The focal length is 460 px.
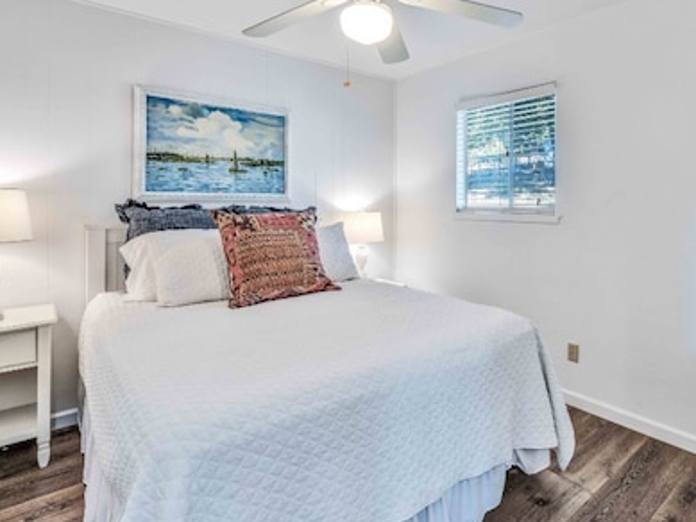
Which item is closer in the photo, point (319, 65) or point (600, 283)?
point (600, 283)

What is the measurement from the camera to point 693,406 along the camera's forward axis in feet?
6.93

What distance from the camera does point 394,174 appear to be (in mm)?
4031

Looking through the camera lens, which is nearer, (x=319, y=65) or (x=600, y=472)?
(x=600, y=472)

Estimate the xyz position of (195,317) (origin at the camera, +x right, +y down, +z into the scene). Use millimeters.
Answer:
(-631, 232, 2168)

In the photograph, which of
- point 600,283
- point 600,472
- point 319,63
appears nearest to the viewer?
point 600,472

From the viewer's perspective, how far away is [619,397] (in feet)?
8.04

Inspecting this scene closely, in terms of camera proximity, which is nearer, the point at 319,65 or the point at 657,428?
the point at 657,428

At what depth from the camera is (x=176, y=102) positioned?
3.05m

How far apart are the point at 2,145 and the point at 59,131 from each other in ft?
0.83

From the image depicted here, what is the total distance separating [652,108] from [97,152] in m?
3.11

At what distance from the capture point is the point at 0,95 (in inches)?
104

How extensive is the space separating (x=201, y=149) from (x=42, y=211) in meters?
0.90

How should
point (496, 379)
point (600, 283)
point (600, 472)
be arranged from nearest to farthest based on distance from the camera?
point (496, 379), point (600, 472), point (600, 283)

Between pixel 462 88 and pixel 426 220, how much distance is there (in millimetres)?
1092

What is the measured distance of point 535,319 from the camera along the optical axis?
2.90m

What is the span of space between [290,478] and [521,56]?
9.17 feet

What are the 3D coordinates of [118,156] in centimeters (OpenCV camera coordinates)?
(-131, -64, 296)

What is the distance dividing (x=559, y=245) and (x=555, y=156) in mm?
568

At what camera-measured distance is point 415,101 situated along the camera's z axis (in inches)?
148

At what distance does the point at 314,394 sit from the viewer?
1354 mm

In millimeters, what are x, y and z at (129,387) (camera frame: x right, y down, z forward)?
(-603, 352, 1481)

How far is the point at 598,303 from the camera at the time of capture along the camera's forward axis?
250cm
